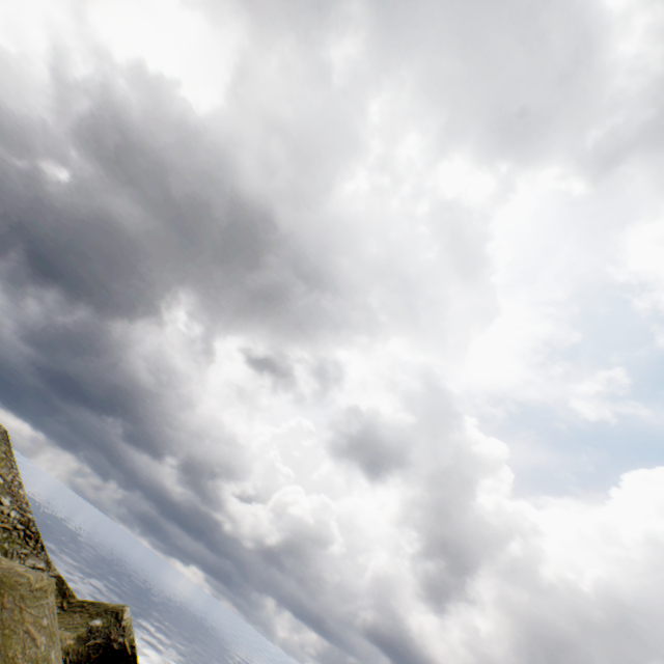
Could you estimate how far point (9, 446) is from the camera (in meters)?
43.3

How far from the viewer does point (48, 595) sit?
1669 cm

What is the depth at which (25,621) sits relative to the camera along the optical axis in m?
15.0

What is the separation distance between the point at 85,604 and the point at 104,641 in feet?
16.7

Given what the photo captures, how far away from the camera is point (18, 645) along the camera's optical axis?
14.2 meters

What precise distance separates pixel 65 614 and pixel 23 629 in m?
22.1

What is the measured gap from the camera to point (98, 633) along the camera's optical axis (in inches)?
1138

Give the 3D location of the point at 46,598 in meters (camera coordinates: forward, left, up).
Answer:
(16.48, 14.19, -13.21)

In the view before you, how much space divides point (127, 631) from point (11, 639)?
22.9 meters

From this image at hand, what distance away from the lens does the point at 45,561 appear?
34531 millimetres

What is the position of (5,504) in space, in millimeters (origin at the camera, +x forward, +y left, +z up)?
(36062, 35443, -18764)

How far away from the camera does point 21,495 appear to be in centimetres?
3881

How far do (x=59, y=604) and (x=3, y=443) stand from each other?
22.9m

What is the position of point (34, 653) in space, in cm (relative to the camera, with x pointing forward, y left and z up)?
(1470, 1316, -1422)

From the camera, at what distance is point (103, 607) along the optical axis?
3169 cm

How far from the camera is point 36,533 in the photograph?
36.5 metres

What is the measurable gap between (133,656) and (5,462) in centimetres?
2776

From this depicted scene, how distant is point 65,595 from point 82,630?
640cm
